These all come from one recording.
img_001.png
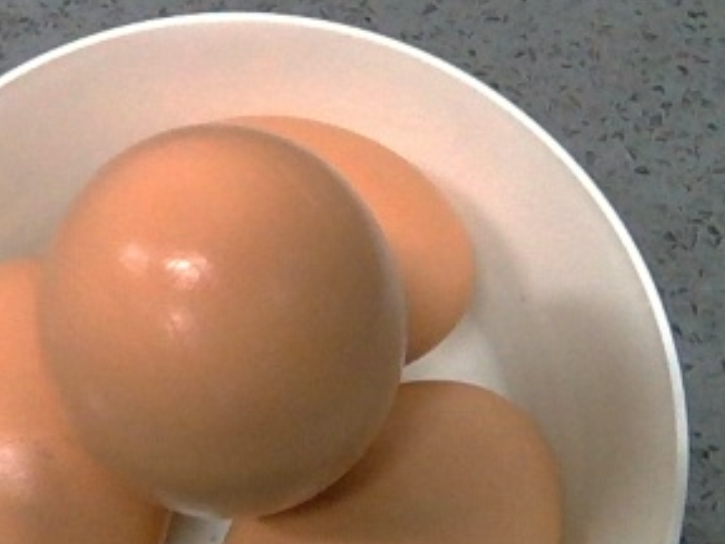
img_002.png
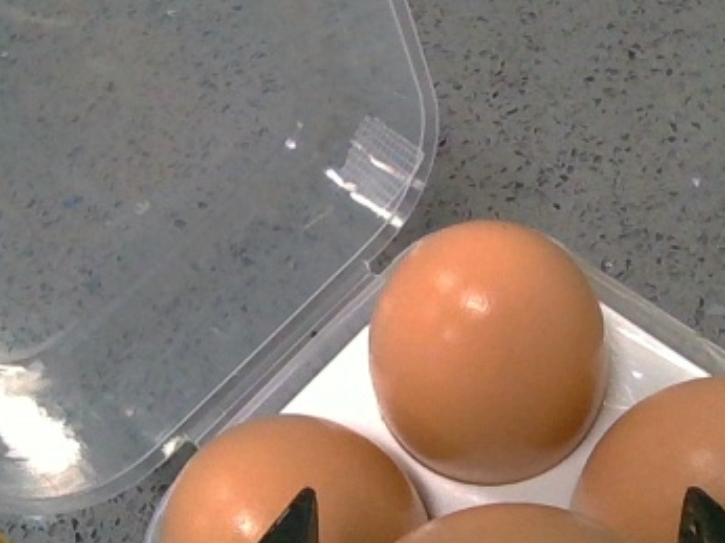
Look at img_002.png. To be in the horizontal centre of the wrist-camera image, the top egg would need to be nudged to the left.
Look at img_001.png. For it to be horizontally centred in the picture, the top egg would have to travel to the right.
